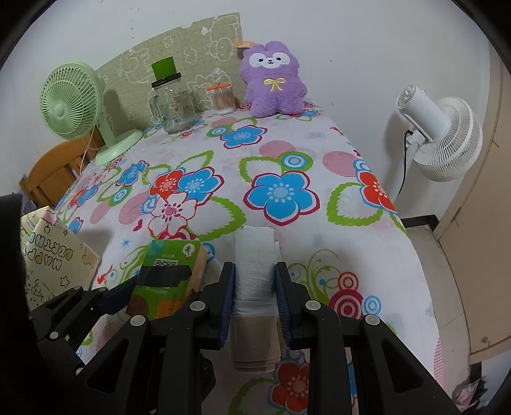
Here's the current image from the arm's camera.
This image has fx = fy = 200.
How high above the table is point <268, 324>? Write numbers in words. three centimetres
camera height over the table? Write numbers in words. fourteen centimetres
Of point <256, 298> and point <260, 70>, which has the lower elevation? point <256, 298>
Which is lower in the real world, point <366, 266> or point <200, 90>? point <366, 266>
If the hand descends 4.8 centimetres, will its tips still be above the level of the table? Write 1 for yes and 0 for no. 0
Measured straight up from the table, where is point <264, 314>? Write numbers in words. three centimetres
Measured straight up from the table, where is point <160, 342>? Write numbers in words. seven centimetres
